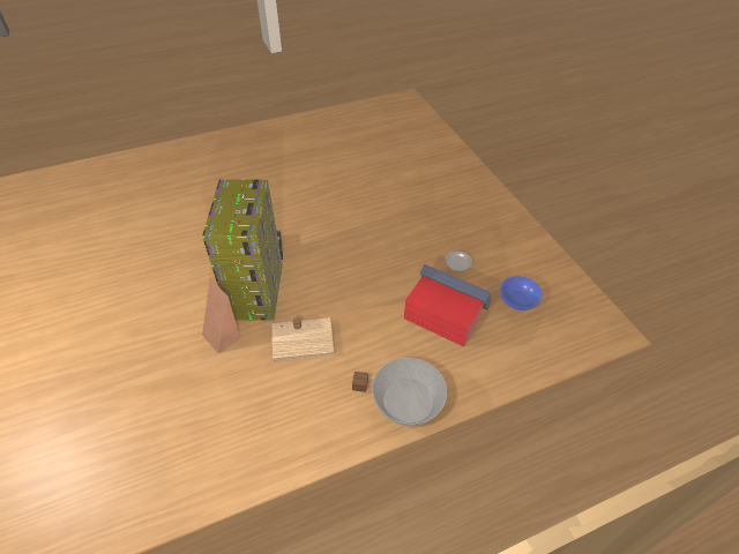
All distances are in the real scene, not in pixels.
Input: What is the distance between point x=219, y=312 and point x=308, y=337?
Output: 0.173 m
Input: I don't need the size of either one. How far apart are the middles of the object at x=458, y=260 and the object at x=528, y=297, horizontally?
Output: 0.153 m
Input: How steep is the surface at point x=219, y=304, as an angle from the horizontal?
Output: 69°
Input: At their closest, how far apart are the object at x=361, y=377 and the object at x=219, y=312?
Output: 0.240 m
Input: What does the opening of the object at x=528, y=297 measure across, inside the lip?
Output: 0.081 m
